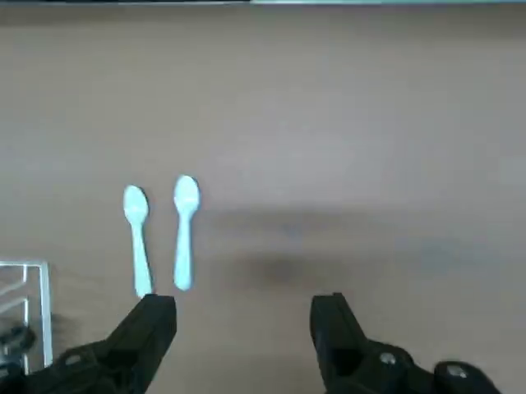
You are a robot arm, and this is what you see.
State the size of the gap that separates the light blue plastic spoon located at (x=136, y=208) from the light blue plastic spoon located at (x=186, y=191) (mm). 33
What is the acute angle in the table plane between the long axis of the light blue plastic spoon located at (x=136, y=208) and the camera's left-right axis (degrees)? 90
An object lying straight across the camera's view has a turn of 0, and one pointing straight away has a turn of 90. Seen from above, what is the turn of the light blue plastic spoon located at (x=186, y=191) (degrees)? 90
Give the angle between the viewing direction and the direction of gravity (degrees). 5
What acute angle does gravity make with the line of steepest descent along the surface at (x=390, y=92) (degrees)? 90
